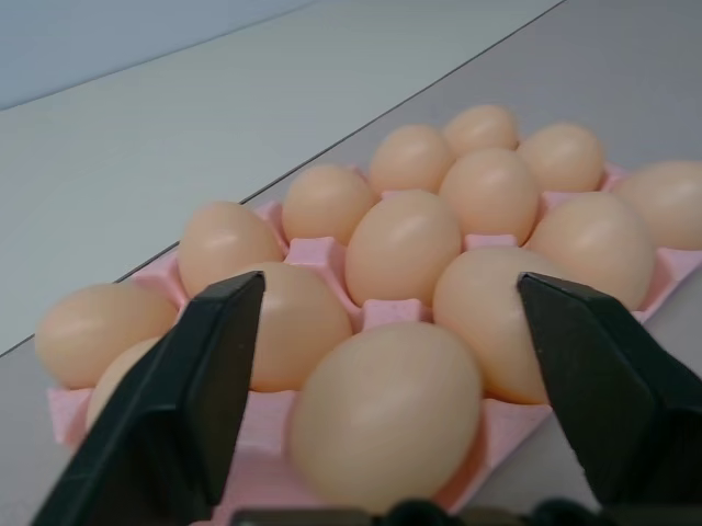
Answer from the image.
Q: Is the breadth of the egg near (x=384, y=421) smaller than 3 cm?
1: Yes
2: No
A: 2
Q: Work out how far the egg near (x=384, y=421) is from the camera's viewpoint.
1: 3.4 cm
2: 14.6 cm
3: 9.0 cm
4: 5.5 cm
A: 3
